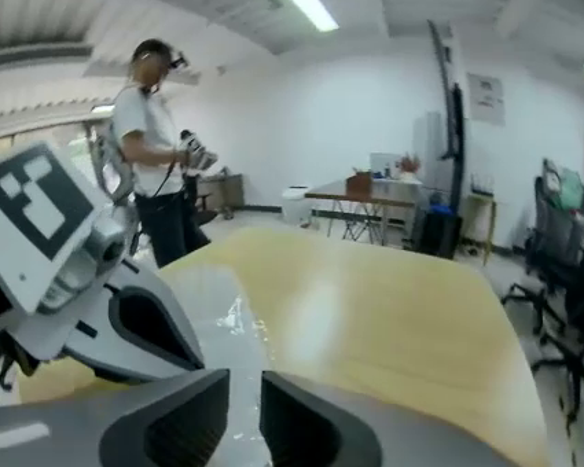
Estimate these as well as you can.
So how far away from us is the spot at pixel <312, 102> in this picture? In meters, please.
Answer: 3.122 meters.
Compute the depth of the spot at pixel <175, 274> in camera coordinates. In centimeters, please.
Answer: 33.9 centimeters.
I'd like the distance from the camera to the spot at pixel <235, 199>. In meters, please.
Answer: 3.989 meters.
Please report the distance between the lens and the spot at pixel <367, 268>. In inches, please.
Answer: 14.8 inches.
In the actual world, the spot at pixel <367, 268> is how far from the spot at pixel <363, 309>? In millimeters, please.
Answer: 122 millimeters.
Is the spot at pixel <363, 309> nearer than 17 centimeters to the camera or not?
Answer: No.
